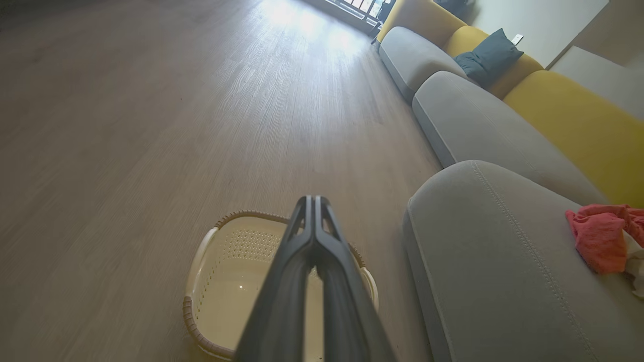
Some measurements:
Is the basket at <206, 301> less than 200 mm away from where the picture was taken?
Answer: No.
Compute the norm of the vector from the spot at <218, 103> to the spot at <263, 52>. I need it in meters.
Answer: 0.610 m.
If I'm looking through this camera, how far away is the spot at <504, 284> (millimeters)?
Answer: 424 mm.
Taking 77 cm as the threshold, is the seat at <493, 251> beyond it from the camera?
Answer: No.
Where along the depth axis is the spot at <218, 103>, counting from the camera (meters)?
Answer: 0.866 m.
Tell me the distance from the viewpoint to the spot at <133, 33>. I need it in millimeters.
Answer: 939 mm.
